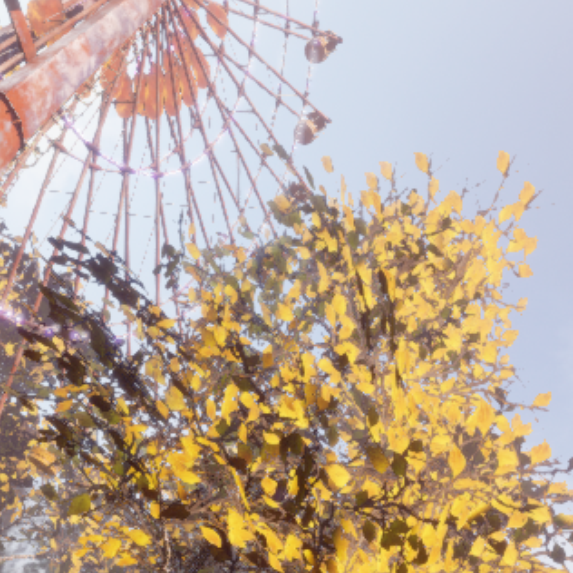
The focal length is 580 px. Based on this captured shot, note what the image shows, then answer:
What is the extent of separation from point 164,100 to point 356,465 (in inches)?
865

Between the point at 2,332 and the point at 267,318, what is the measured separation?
34373 millimetres

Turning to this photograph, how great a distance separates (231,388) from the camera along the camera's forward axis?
922 cm

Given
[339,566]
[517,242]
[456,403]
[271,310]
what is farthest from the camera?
[271,310]

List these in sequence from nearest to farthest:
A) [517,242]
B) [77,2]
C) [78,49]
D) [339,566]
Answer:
1. [339,566]
2. [517,242]
3. [78,49]
4. [77,2]

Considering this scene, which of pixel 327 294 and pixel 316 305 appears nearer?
pixel 327 294

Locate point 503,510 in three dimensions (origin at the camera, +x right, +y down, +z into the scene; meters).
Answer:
(4.28, 4.55, 11.80)

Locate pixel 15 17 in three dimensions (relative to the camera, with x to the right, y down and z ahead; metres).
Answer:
(-8.96, -8.70, 19.18)

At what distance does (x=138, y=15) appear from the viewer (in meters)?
23.6

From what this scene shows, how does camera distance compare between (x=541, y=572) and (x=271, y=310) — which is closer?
(x=541, y=572)

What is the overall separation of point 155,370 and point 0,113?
10.1m

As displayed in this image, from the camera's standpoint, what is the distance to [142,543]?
447 inches

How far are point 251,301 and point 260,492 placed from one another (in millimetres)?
4902

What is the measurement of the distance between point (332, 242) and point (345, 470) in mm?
6856

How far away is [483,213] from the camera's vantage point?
16.5m

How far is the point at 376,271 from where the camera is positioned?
53.1 feet

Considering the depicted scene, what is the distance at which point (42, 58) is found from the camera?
19.5 m

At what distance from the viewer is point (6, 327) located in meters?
42.7

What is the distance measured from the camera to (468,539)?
14.3 m

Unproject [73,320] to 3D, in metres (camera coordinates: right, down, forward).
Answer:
(-3.81, 0.62, 9.91)

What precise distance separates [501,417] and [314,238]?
7932 mm

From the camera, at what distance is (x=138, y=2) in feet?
77.2

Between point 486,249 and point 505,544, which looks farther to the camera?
point 486,249
